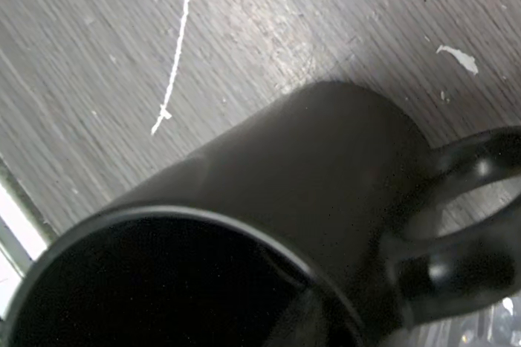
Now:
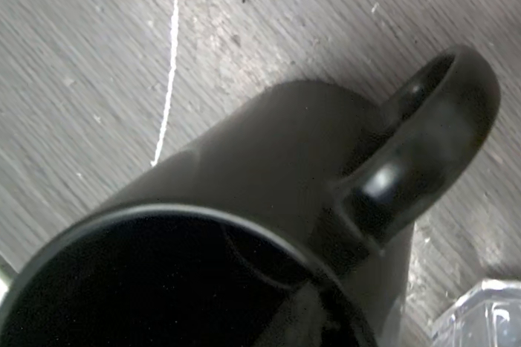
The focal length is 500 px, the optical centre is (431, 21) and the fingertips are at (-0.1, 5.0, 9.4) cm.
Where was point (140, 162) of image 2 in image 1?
[150, 105]
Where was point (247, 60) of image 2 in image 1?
[256, 10]
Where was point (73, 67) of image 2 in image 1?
[94, 7]
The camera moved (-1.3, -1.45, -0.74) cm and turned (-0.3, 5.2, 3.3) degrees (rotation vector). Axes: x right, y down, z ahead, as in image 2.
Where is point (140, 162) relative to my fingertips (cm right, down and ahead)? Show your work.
Match in image 1: (150, 105)
Lens distortion: small
Without the rotation = (150, 105) rotated by (0.3, -5.2, -3.3) degrees = (93, 125)
Shift in x = 93 - 140 = -47 px
Pixels from centre = 93 - 431 = -338 px
Depth = (focal length * move right - pixels from centre * move ahead) / shift = (500 * (-1.3) - (-338) * (-0.74)) / (-47) = (-650 - 250.12) / (-47) = -900.12 / (-47) = 19.2 cm
Right of the camera ~ -11.2 cm
Down from the camera ~ 5.0 cm
Offset = (right, down, depth) - fingertips = (-11.2, 5.0, 19.2) - (-0.1, 5.0, 9.4) = (-11.1, 0.0, 9.8) cm
Would the fingertips close on that exact spot? no
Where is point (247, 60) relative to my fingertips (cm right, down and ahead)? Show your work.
Match in image 1: (256, 10)
Lens distortion: small
Without the rotation = (256, 10) rotated by (0.3, -5.2, -3.3) degrees = (203, 19)
Shift in x = 203 - 247 = -44 px
Pixels from centre = 203 - 431 = -228 px
Depth = (focal length * move right - pixels from centre * move ahead) / shift = (500 * (-1.3) - (-228) * (-0.74)) / (-44) = (-650 - 168.72) / (-44) = -818.72 / (-44) = 18.6 cm
Right of the camera ~ -6.8 cm
Down from the camera ~ 1.3 cm
Offset = (right, down, depth) - fingertips = (-6.8, 1.3, 18.6) - (-0.1, 5.0, 9.4) = (-6.7, -3.7, 9.2) cm
Would the fingertips close on that exact spot? no
